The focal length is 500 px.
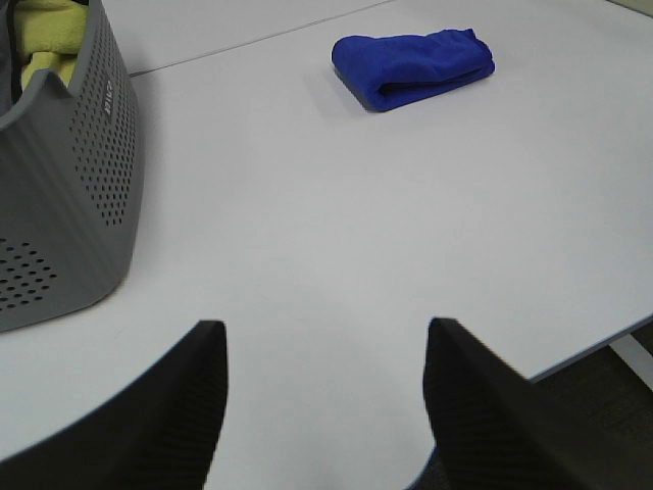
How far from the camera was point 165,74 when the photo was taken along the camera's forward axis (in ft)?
2.20

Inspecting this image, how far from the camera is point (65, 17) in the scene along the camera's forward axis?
481mm

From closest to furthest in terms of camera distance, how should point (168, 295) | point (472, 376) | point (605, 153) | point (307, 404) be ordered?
point (472, 376) → point (307, 404) → point (168, 295) → point (605, 153)

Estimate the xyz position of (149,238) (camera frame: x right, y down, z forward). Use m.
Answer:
(-0.167, 0.015, 0.483)

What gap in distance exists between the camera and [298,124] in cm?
58.3

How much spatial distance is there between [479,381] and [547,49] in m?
0.66

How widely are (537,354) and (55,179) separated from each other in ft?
1.20

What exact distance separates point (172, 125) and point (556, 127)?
43.3 cm

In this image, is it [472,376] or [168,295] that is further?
[168,295]

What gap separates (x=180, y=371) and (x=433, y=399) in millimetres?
56

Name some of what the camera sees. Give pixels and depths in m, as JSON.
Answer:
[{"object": "yellow-green cloth", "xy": [49, 31], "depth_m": 0.470}]

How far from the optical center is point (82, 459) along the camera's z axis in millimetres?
65

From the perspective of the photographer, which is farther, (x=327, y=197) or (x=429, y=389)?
(x=327, y=197)

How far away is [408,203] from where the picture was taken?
1.608 feet

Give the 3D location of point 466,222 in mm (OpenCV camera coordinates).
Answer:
(132, -1, 470)

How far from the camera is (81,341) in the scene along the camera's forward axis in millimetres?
413

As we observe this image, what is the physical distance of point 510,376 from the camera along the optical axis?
9.1cm

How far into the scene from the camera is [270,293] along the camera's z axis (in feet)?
1.42
